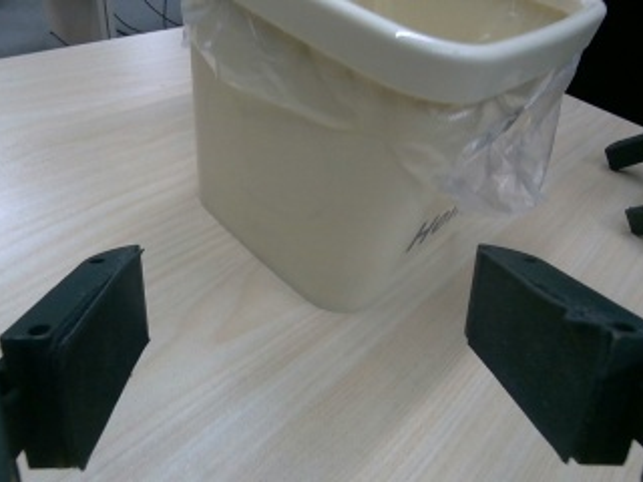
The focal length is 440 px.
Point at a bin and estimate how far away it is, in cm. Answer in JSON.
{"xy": [332, 189], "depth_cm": 18.9}
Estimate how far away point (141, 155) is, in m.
0.32
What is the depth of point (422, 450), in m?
0.19
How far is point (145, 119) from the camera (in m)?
0.35
